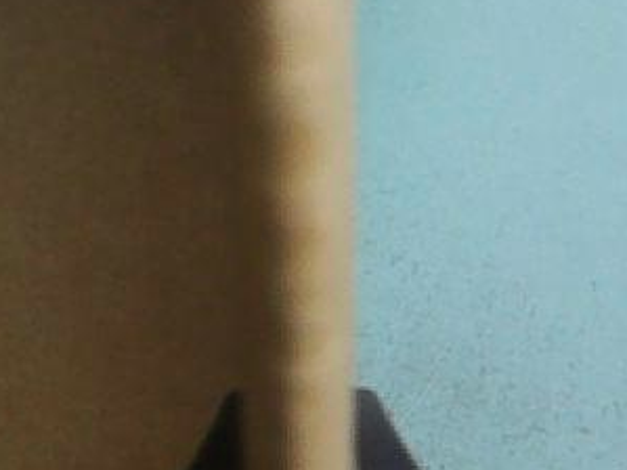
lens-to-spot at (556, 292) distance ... 497 mm
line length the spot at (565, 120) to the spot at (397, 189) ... 98 mm
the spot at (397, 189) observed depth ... 512 mm
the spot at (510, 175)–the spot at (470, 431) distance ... 132 mm
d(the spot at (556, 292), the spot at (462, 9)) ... 164 mm
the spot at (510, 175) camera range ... 520 mm
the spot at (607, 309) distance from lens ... 495 mm
